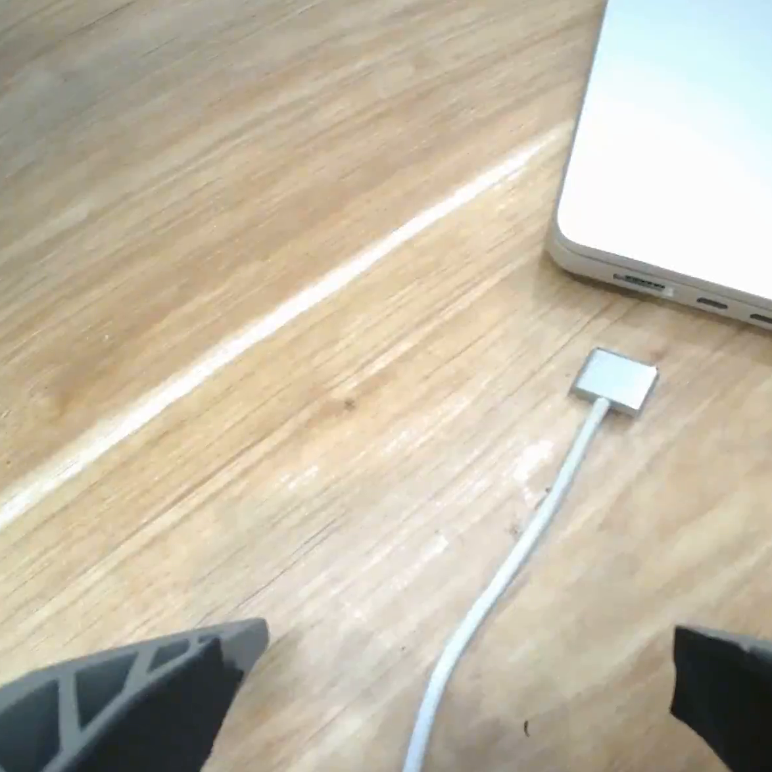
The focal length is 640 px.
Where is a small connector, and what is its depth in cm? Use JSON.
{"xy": [613, 378], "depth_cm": 15.8}
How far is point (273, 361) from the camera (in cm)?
15.8
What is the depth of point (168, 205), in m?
0.17
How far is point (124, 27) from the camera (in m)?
0.19
